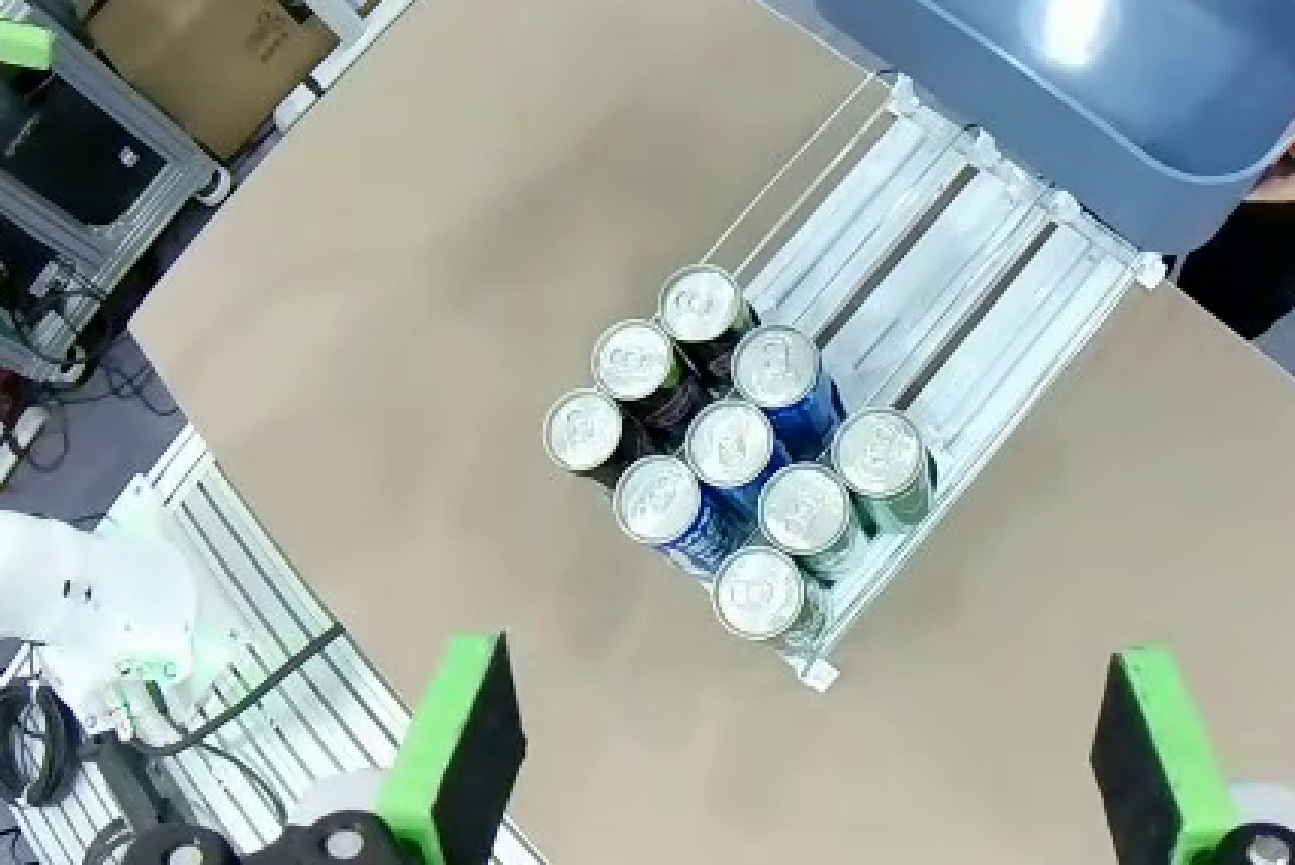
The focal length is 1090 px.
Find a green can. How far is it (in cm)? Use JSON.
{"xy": [884, 456], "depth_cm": 60.4}
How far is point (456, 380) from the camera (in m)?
0.822
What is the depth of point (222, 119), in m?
1.945
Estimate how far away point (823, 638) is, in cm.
69.3
